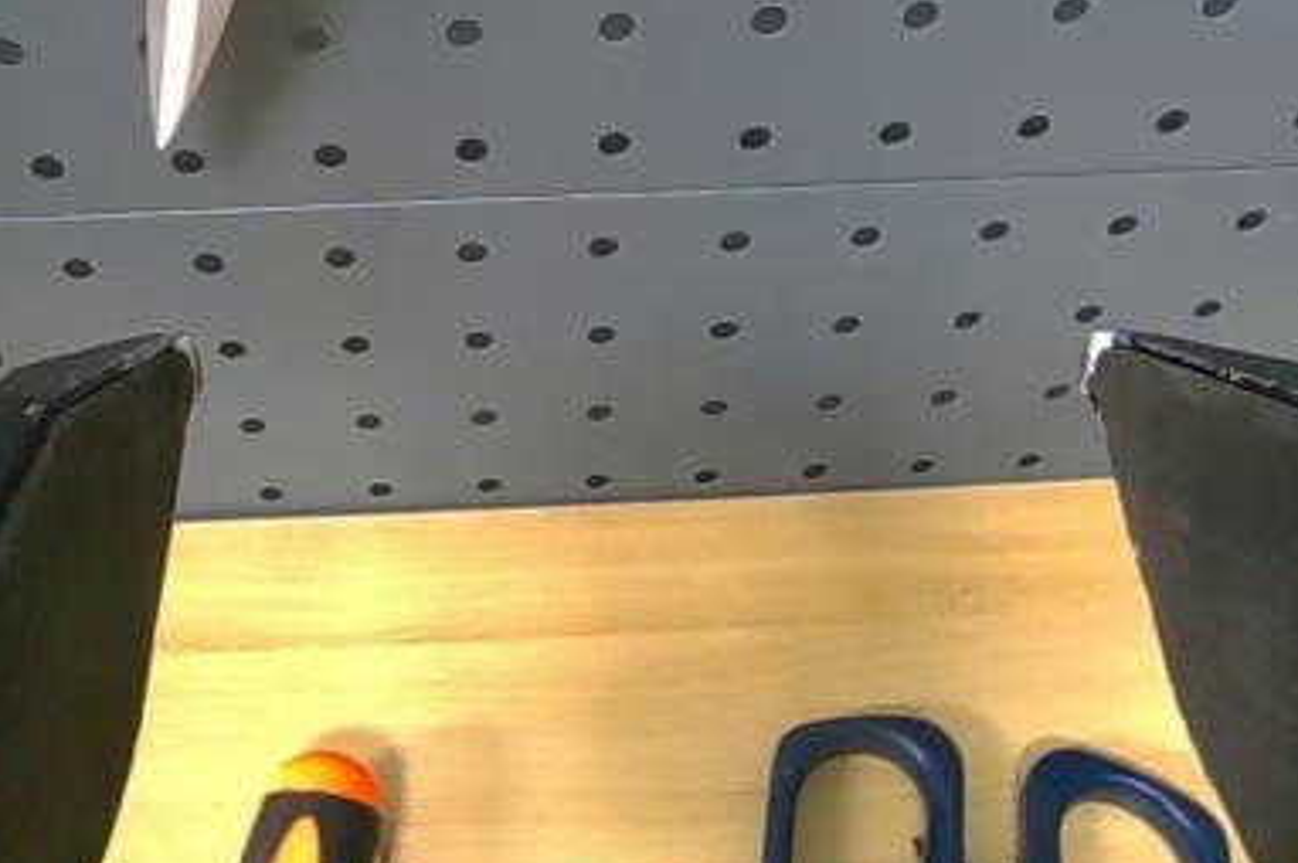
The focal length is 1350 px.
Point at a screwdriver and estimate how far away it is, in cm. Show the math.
Location: (304, 837)
Edge pixels: (249, 832), (386, 853)
Apparent span = sqrt((386 - 249)^2 + (853 - 832)^2) = 139 px
Physical span: about 2.7 cm
Depth = focal length * physical span / apparent span = 1350 * 2.7 / 139 = 26.2 cm
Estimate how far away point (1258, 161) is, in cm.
25.2
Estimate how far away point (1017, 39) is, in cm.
23.0
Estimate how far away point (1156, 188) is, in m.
0.26
